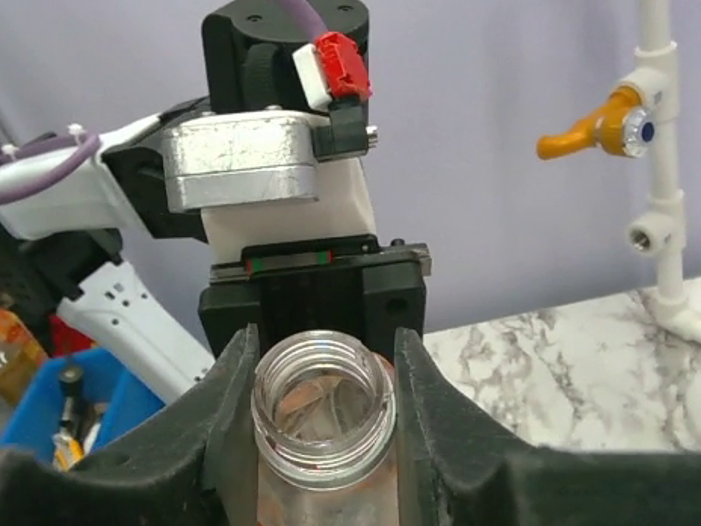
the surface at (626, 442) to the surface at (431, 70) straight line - 43 cm
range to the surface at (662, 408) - 59 cm
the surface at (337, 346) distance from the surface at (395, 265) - 8 cm
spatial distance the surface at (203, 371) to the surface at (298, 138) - 40 cm
